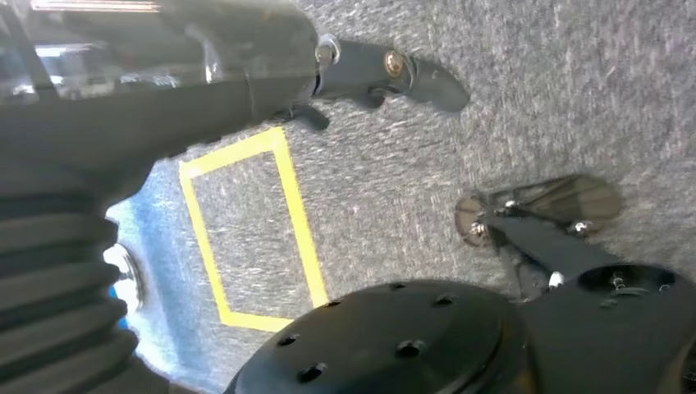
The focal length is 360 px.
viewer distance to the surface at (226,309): 90.4 centimetres
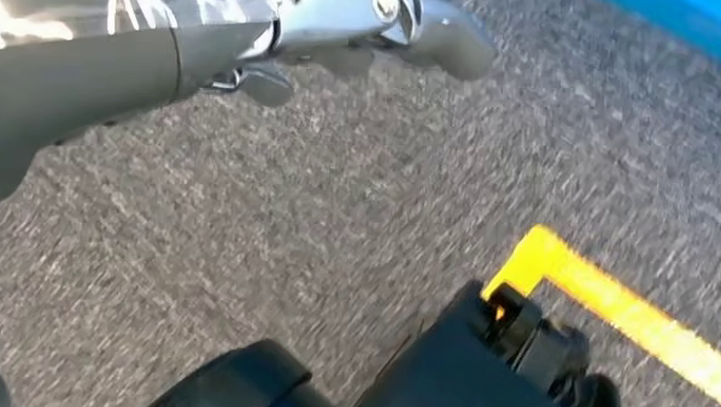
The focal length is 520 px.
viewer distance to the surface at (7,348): 60.2 centimetres
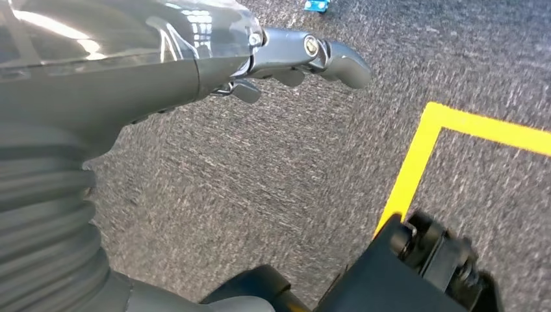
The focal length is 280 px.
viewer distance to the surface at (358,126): 58.1 centimetres
